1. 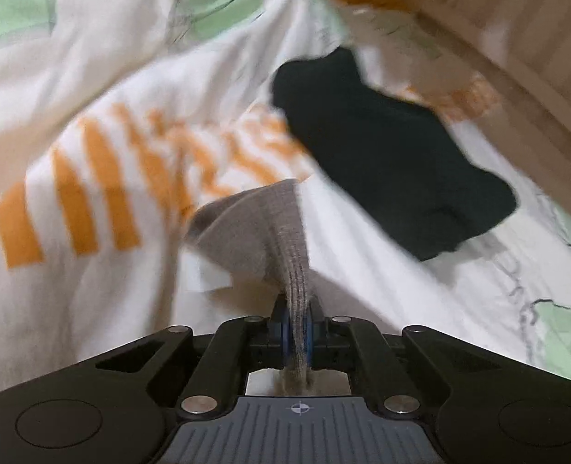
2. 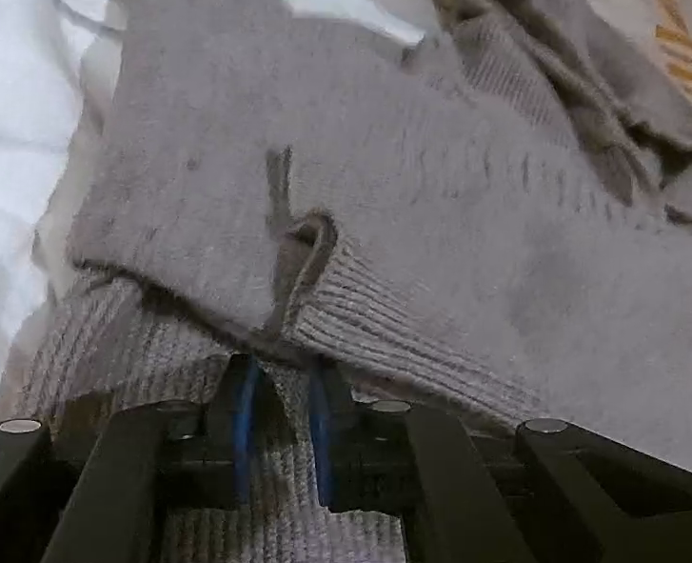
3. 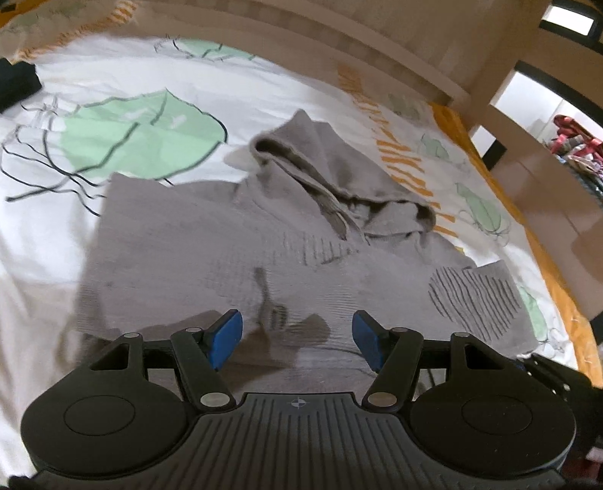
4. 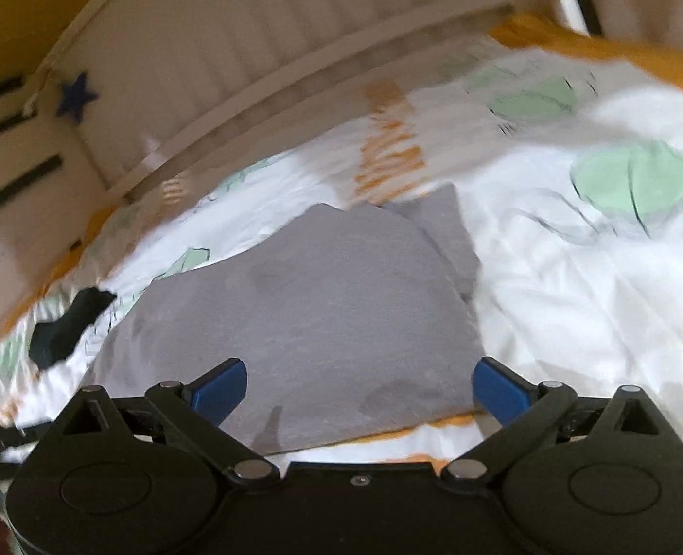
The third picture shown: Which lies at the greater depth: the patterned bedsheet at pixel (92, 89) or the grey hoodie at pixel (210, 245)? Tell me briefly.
the patterned bedsheet
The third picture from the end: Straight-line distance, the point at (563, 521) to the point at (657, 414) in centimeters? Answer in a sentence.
That's roughly 11.7 cm.
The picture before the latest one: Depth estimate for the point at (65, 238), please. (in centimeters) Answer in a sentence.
It's roughly 14.9 cm from the lens.
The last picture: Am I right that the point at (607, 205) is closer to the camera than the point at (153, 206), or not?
Yes
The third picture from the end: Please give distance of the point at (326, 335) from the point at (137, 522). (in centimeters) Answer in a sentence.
I'd say 6.9 cm.
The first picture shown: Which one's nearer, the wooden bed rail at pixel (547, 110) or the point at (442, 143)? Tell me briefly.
Closer: the point at (442, 143)
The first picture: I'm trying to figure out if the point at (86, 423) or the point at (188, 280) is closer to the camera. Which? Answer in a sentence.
The point at (86, 423) is the nearer one.
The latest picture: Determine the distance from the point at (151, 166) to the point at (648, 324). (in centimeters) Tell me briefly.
Somewhere around 152.6 cm.
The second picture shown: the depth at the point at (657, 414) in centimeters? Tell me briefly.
Close to 17.9 cm.
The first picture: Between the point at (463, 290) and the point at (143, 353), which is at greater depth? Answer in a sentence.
It's the point at (463, 290).
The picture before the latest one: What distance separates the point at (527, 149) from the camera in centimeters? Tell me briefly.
Maybe 69.1 cm.
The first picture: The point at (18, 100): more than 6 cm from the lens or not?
Yes
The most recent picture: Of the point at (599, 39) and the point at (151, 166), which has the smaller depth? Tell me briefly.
Should be the point at (599, 39).
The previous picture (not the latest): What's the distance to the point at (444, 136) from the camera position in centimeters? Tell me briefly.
79.8 cm.
